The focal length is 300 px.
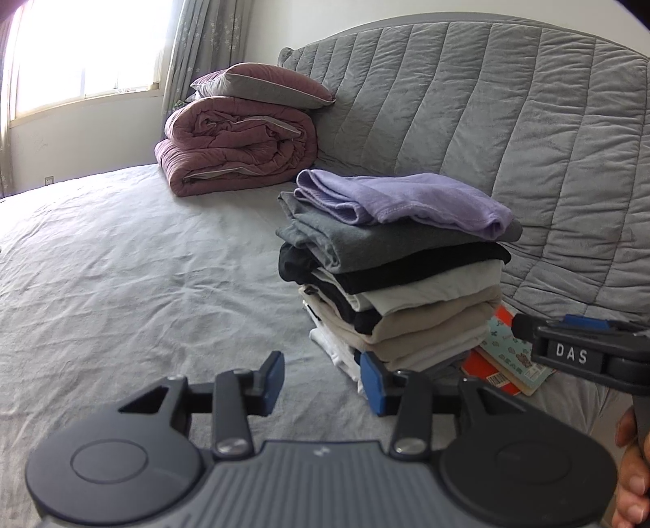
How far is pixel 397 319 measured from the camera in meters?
0.244

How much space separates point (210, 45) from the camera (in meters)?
1.669

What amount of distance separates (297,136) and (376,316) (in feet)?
2.904

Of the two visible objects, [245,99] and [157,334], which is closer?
[157,334]

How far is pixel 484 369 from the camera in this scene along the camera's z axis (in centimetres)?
34.7

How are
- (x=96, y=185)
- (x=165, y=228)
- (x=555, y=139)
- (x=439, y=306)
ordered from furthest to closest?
(x=96, y=185) → (x=165, y=228) → (x=555, y=139) → (x=439, y=306)

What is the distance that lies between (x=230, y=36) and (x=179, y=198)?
194.9 centimetres

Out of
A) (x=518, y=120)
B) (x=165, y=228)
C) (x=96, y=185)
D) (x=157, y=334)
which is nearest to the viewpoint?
(x=157, y=334)

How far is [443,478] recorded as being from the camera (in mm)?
49

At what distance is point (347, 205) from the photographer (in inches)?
9.20

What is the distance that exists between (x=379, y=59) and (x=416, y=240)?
0.879 meters

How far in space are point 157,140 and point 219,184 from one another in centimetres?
162.1

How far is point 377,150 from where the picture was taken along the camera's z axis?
0.763 meters

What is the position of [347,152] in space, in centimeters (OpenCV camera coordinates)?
(8.2, -41.2, 86.8)

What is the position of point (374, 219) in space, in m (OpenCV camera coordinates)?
(0.042, -0.053, 0.233)

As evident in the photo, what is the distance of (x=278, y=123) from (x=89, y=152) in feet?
6.211

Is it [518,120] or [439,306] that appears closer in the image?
[439,306]

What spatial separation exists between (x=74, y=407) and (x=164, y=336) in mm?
151

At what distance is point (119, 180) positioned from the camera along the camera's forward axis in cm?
99.3

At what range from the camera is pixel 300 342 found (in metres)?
0.370

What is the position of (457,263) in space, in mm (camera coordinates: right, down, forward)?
(128, -22, 266)

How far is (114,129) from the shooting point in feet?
5.575

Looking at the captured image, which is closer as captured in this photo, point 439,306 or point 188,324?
point 439,306
